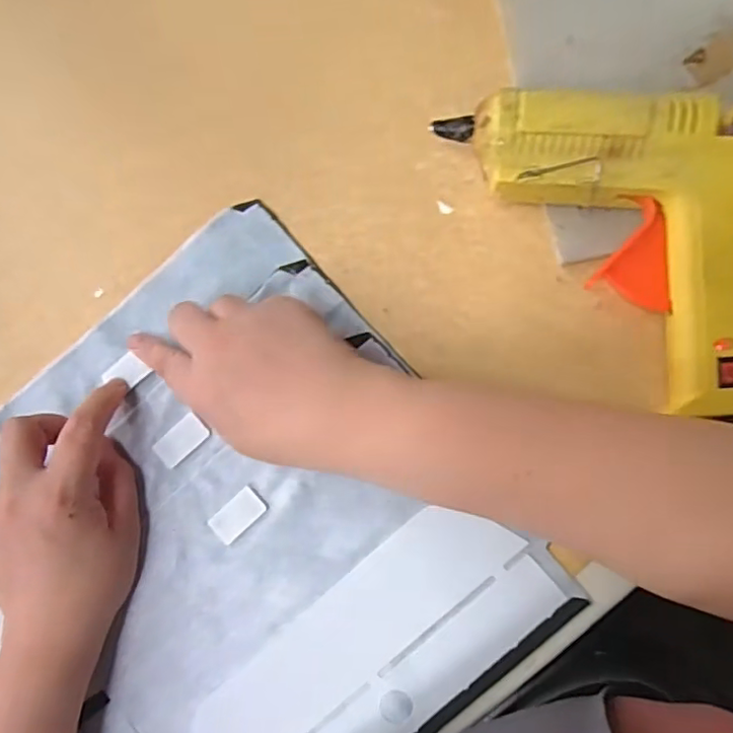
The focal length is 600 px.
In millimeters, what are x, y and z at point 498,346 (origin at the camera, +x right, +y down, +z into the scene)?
(73, -6, 352)

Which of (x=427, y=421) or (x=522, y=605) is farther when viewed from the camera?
(x=522, y=605)

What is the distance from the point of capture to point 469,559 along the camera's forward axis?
31.9 centimetres

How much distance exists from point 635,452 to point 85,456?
271 mm

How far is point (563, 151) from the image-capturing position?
0.331 m

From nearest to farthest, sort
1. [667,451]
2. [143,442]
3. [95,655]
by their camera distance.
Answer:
[667,451] → [95,655] → [143,442]

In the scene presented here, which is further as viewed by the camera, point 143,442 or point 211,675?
point 143,442

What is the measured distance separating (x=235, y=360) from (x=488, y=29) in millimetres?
242

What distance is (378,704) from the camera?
0.990 feet

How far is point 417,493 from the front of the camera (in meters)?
0.272

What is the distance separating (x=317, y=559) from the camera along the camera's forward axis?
0.321 m

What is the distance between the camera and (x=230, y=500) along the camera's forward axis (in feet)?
1.095

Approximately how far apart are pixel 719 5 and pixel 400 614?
37.6 cm

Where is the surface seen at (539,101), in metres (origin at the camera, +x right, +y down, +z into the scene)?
(0.083, -0.123, 0.330)

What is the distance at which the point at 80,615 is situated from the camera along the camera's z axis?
0.951 ft

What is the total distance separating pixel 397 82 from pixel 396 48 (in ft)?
0.066

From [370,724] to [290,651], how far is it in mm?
60

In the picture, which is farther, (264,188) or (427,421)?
(264,188)

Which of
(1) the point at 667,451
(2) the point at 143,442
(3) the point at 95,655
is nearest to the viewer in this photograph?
(1) the point at 667,451

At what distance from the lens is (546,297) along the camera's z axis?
1.160ft

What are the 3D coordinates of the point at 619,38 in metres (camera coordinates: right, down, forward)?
(0.136, -0.171, 0.378)

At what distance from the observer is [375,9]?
1.304 feet

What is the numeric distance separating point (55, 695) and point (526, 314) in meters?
0.329
